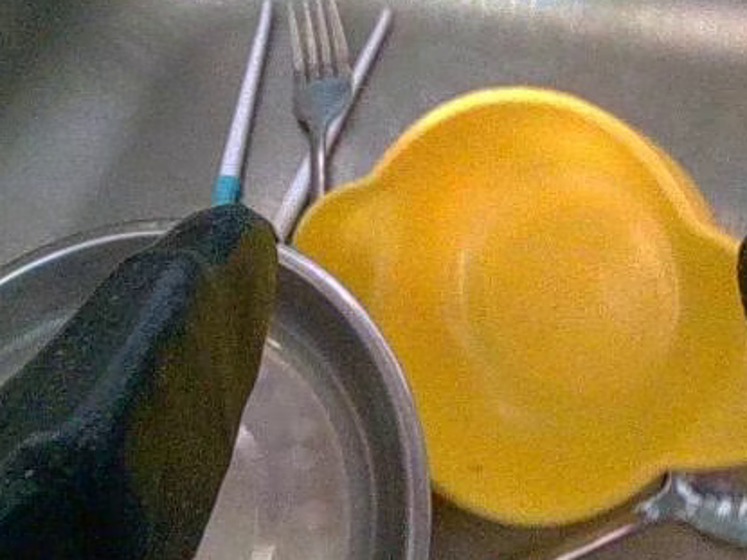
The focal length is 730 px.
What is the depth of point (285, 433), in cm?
19.8
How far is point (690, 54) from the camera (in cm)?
26.8
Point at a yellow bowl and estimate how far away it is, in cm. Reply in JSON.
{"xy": [540, 296], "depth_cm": 20.2}
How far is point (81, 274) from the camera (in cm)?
20.3
